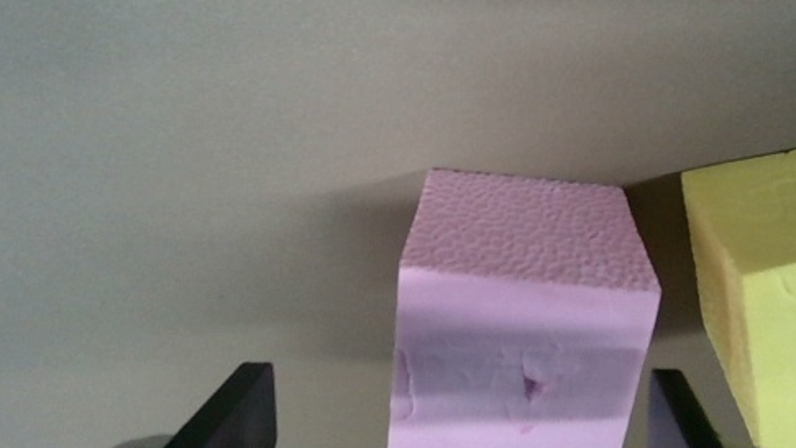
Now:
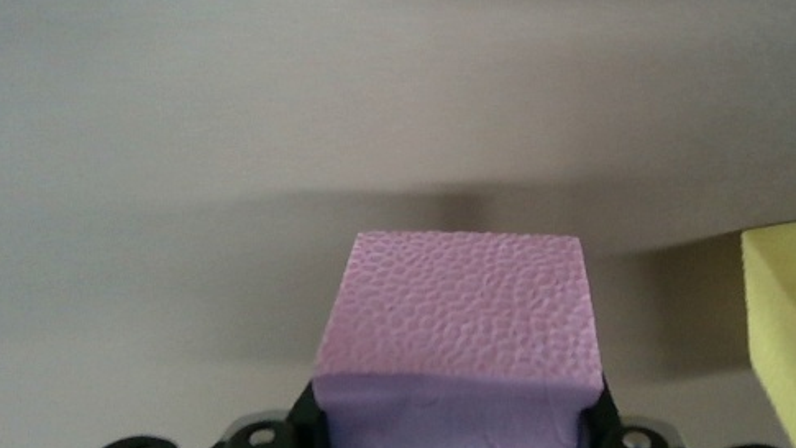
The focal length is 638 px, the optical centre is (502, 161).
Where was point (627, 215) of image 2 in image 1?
[549, 159]
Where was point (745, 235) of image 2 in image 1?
[685, 176]
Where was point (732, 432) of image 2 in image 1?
hidden
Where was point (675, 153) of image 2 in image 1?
[596, 84]
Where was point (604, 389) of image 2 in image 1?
on the gripper
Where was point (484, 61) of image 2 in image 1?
out of view
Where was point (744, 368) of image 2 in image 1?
[697, 330]
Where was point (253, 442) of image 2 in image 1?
on the gripper
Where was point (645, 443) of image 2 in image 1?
on the gripper
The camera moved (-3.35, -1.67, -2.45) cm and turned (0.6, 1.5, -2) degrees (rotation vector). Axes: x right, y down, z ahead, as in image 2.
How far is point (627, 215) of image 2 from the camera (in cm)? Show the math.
Same point in image 1: (549, 159)
Lens distortion: small
With the camera's turn undone = (549, 159) rotated by (-0.6, -1.5, 2) degrees = (532, 167)
Parallax in x = 532 − 627 = -95 px
Pixels from centre = 532 − 502 = 30 px
Depth = (focal length × move right − pixels from centre × move ahead) ÷ parallax = (638 × (-3.35) − 30 × (-2.45)) ÷ (-95) = (-2137.3 − (-73.5)) ÷ (-95) = -2063.8 ÷ (-95) = 21.7 cm
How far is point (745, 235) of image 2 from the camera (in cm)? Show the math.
Same point in image 1: (685, 176)
Lens distortion: small
With the camera's turn undone = (685, 176) rotated by (-0.6, -1.5, 2) degrees = (666, 189)
Parallax in x = 666 − 745 = -79 px
Pixels from centre = 666 − 502 = 164 px
Depth = (focal length × move right − pixels from centre × move ahead) ÷ parallax = (638 × (-3.35) − 164 × (-2.45)) ÷ (-79) = (-2137.3 − (-401.8)) ÷ (-79) = -1735.5 ÷ (-79) = 22.0 cm
